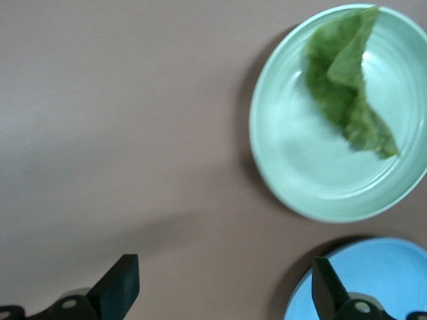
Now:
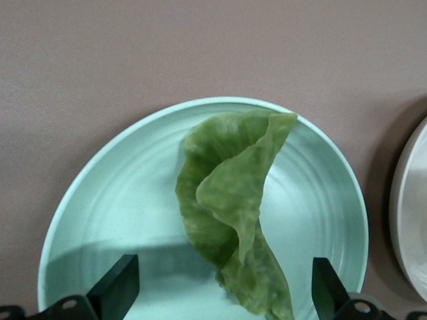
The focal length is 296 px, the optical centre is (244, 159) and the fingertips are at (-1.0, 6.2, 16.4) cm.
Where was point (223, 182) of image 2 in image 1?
[339, 66]
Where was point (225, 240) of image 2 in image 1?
[344, 108]
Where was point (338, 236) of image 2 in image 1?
[422, 89]
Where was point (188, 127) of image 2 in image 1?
[303, 40]
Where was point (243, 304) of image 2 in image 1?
[365, 146]
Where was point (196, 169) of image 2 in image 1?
[315, 66]
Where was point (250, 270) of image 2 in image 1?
[365, 123]
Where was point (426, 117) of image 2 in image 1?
out of view
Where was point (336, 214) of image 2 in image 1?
[418, 74]
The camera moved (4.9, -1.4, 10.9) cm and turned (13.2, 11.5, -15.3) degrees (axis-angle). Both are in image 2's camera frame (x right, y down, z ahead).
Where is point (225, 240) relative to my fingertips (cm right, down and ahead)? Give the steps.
Match in image 1: (344, 108)
Lens distortion: small
With the camera's turn undone = (344, 108) rotated by (-13.2, -11.5, 15.3) degrees = (282, 196)
Disparity in x = 282 - 225 = 57 px
Pixels from centre = 282 - 244 = 38 px
Depth = (focal length * move right - pixels from centre * move ahead) / disparity = (296 * 4.9 - 38 * 10.9) / 57 = (1450.4 - 414.2) / 57 = 1036.2 / 57 = 18.2 cm
Right of the camera = (x - centre x) * depth / focal length = (225 - 244) * 18.2 / 296 = -1.2 cm
Down from the camera = (y - centre y) * depth / focal length = (240 - 159) * 18.2 / 296 = 5.0 cm
Offset = (right, down, depth) - fingertips = (-1.2, 5.0, 18.2) - (-1.0, 6.2, 16.4) = (-0.2, -1.2, 1.8) cm
Between the fingers? no
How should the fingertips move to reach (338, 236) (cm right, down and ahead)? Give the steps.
Match in image 1: (422, 89)
Lens distortion: small
With the camera's turn undone = (422, 89) rotated by (-13.2, -11.5, 15.3) degrees = (350, 198)
Disparity in y = 198 - 236 = -38 px
Pixels from centre = 198 - 159 = 39 px
Depth = (focal length * move down - pixels from centre * move ahead) / disparity = (296 * (-1.4) - 39 * 10.9) / (-38) = (-414.4 - 425.1) / (-38) = -839.5 / (-38) = 22.1 cm
Right of the camera = (x - centre x) * depth / focal length = (338 - 244) * 22.1 / 296 = 7.0 cm
Down from the camera = (y - centre y) * depth / focal length = (236 - 159) * 22.1 / 296 = 5.7 cm
Offset = (right, down, depth) - fingertips = (7.0, 5.7, 22.1) - (-1.0, 6.2, 16.4) = (8.0, -0.5, 5.7) cm
Between the fingers? no
